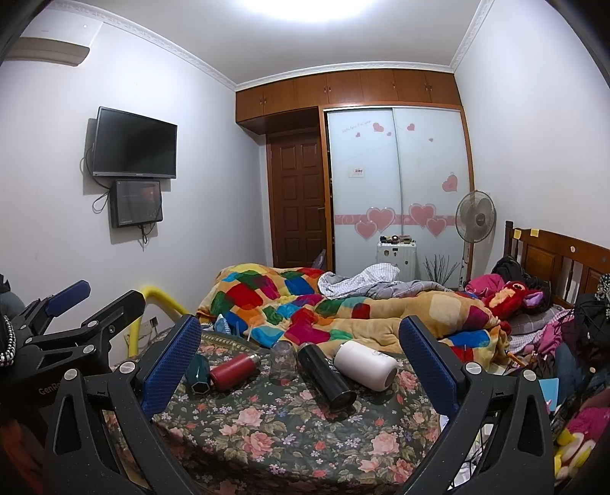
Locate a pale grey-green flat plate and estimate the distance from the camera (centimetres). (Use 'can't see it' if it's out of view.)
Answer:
can't see it
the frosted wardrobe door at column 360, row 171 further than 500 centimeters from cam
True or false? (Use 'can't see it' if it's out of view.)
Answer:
false
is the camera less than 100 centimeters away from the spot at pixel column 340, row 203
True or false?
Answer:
false
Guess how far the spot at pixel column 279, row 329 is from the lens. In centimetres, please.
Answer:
93 centimeters
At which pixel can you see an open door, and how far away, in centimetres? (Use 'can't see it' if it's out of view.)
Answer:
can't see it
